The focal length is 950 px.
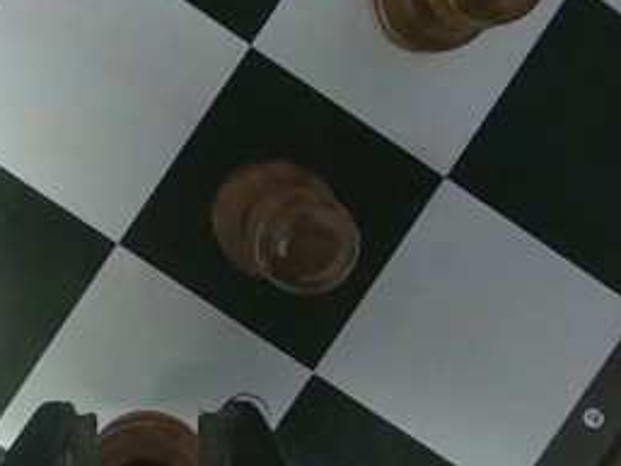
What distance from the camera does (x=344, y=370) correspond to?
133 mm

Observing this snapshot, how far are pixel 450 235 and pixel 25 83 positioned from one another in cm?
6.0

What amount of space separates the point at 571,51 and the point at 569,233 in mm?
24

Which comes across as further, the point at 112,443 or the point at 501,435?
the point at 501,435

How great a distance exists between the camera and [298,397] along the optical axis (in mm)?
132

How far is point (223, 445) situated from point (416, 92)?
0.063m

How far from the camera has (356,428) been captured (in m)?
0.135

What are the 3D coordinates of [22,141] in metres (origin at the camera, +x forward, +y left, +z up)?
(0.120, 0.037, 0.012)

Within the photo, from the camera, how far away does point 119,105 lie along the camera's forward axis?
0.122m

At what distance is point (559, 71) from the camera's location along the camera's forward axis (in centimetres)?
13.3

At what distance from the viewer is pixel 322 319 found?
13.1 centimetres

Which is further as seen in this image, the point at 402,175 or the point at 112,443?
the point at 402,175

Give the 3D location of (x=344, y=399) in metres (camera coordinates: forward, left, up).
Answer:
(0.134, -0.004, -0.022)

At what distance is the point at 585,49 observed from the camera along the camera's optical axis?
5.23 inches

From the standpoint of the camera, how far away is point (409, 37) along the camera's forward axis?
122mm

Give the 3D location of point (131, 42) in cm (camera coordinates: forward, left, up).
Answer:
(12.1, 2.3, 2.5)

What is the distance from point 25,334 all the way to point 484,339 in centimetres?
6.2

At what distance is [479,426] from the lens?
0.453 ft

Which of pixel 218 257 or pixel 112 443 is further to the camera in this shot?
pixel 218 257

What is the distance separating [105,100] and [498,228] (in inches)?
2.19

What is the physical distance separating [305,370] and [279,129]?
0.033 metres
